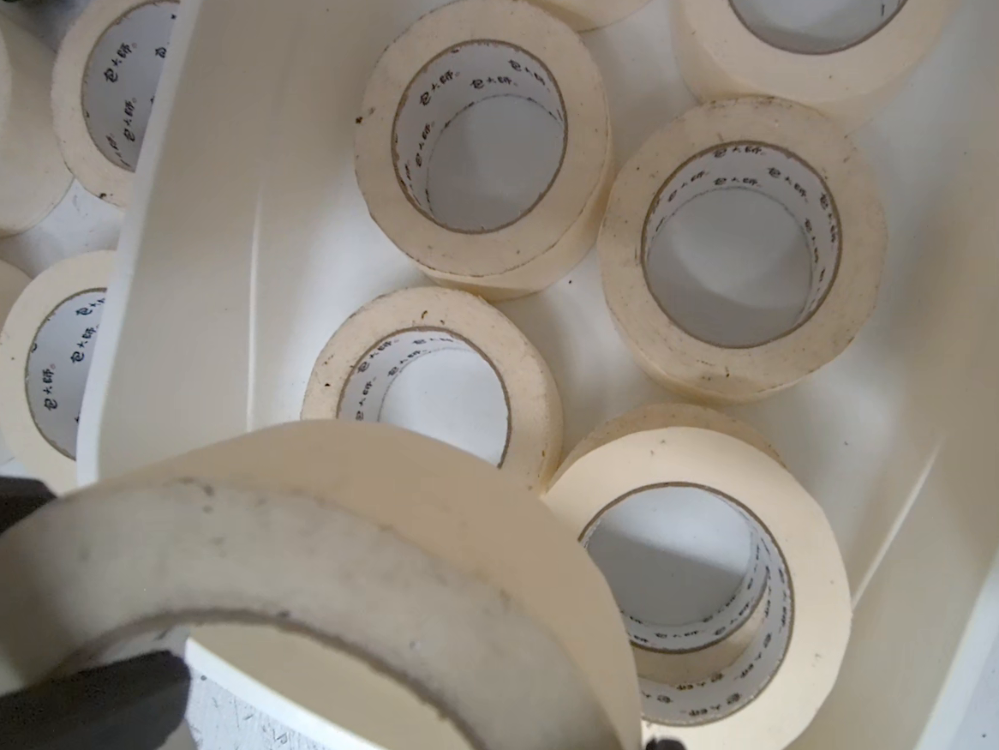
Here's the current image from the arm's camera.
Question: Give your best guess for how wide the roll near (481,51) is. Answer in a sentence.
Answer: The breadth of the roll near (481,51) is about 11.8 centimetres.

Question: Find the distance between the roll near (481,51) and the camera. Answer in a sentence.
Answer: From the viewpoint of this photo, the roll near (481,51) is 26.0 centimetres away.

